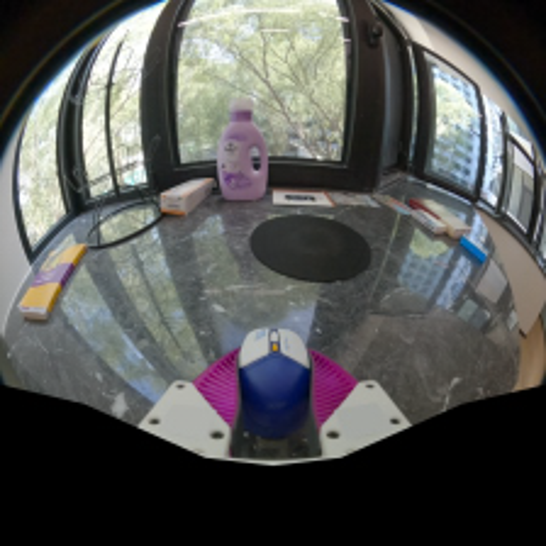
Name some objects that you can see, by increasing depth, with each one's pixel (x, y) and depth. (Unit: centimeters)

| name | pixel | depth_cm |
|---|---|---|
| black round mat | [301, 247] | 35.9 |
| white and orange box | [181, 198] | 44.1 |
| purple detergent bottle | [237, 179] | 48.9 |
| white card | [279, 196] | 55.4 |

